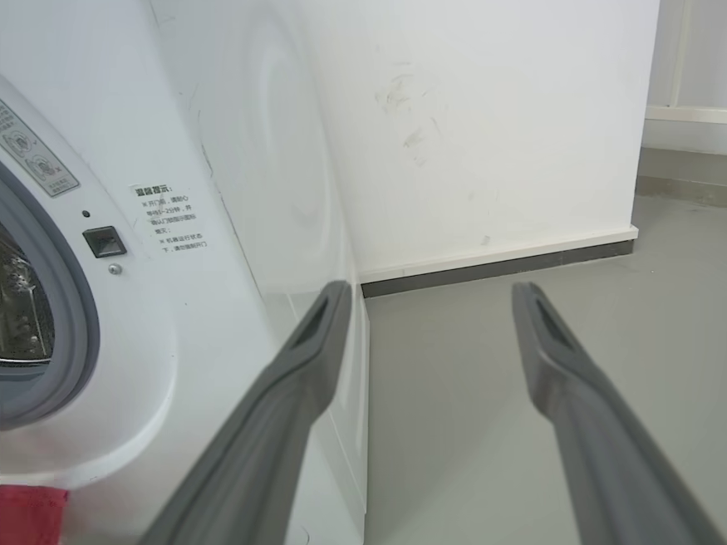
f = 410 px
What's the depth of pixel <78, 544> in this frame, in cm? Number only. -> 52.0
i need the depth for the white wall at <477, 100>
I need it in cm. Number only. -> 80.9
Tell me which of pixel <107, 527> and pixel <122, 356> sits nearer to the lens. -> pixel <122, 356>
Tell me the depth offset from pixel <241, 456> to pixel <31, 7>. I need it in cm. Number only. -> 16.1
What's the distance from my viewpoint to pixel <440, 480>, in cm? Number only. -> 61.3
